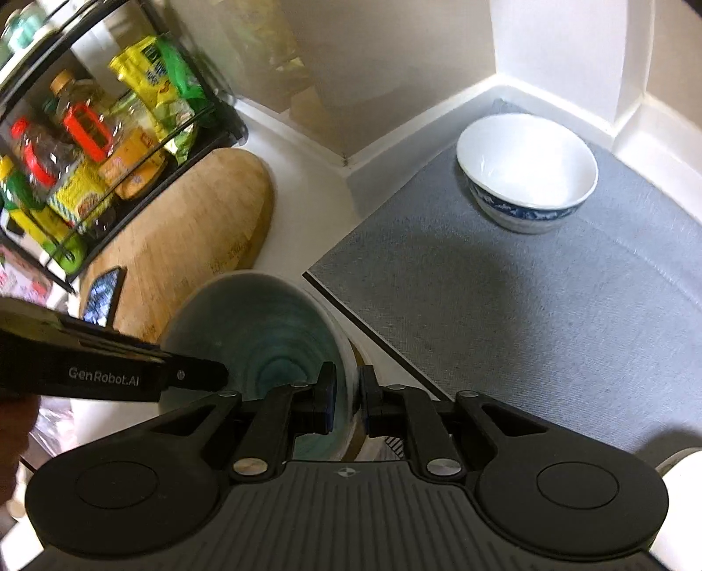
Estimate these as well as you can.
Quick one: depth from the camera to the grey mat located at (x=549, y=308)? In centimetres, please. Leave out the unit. 21.0
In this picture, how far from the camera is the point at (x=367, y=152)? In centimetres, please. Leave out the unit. 27.1
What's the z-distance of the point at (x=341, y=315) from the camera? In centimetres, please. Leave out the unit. 25.8
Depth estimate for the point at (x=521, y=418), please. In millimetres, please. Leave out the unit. 73
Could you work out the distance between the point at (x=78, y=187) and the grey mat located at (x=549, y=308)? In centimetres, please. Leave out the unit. 59.2
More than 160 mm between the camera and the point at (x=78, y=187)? yes
